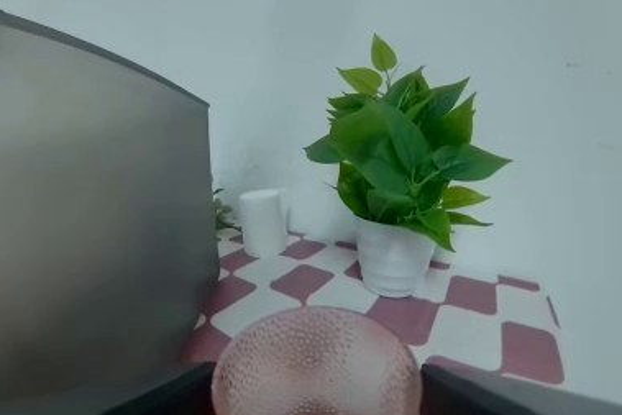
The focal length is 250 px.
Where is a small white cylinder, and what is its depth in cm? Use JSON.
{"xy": [265, 218], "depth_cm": 39.8}
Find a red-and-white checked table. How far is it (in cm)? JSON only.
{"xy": [478, 320], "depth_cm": 23.2}
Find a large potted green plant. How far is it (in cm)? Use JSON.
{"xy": [397, 156], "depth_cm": 22.0}
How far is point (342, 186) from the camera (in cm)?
27.6
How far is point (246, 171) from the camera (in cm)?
59.1
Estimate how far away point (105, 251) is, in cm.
11.3
